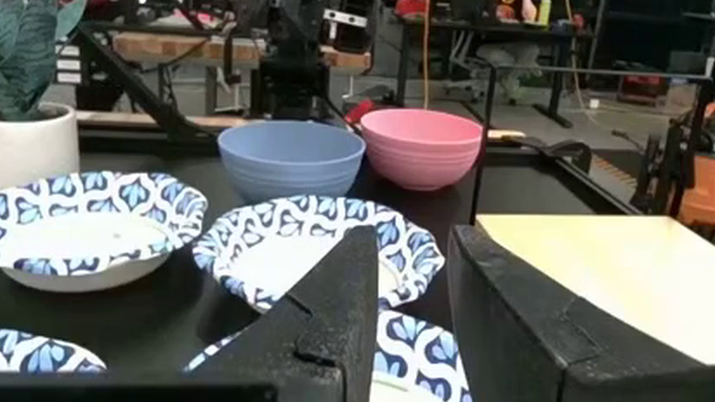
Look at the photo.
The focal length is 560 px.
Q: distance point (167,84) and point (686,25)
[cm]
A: 501.1 centimetres
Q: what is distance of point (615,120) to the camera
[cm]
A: 479.1 centimetres
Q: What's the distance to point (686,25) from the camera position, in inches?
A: 199.3 inches
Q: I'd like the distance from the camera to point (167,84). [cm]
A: 192.4 centimetres
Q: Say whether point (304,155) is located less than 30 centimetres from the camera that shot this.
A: No
